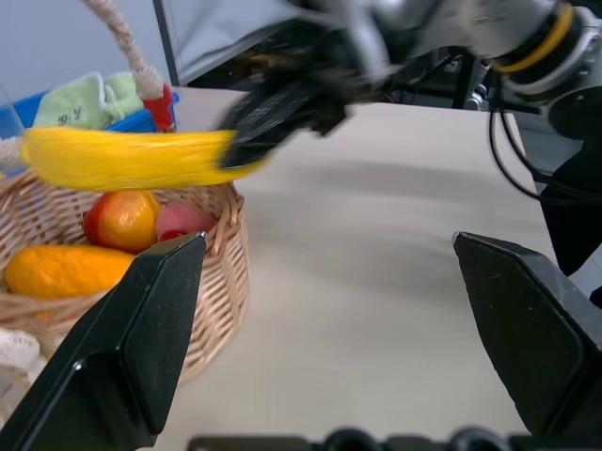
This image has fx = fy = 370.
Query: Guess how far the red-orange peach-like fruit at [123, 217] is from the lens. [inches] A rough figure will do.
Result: Approx. 12 inches.
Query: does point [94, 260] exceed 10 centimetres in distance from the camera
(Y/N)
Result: Y.
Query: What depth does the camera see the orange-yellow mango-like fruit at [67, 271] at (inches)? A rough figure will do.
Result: Approx. 11 inches.
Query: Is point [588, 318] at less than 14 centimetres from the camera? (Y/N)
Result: Y.
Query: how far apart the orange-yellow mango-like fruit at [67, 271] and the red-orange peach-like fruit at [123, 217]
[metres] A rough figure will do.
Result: Approx. 0.06 metres.
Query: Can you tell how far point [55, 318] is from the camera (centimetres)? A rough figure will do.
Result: Approx. 19 centimetres.
